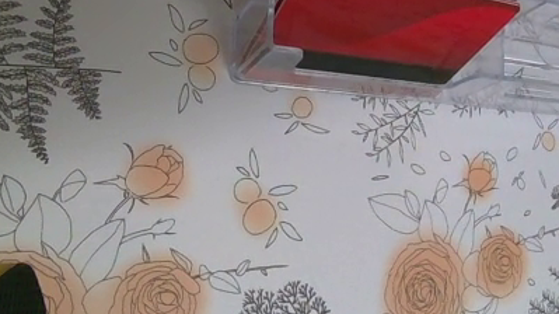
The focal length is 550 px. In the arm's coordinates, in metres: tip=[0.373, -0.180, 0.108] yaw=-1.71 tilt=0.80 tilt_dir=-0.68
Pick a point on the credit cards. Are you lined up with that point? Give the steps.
Credit cards: pixel (395, 16)
Where the gripper would land if it went straight down: (169, 249)
Error right in the image: about 0.061 m
Error up in the image: about 0.073 m
Image right, in the arm's axes = (cos(yaw), sin(yaw)) = (cos(-1.71), sin(-1.71)) = (-0.139, -0.990)
Image up, in the arm's axes = (-sin(yaw), cos(yaw)) = (0.990, -0.139)
Move = error right * image right + error up * image up = 0.061 * (-0.139, -0.990) + 0.073 * (0.990, -0.139) = (0.064, -0.071) m
Target = tip + move = (0.373, -0.180) + (0.064, -0.071) = (0.437, -0.251) m
Distance to move = sqrt(0.064^2 + (-0.071)^2) = 0.096 m
Lined up (within 0.02 m)? 0.096 >= 0.02, so no
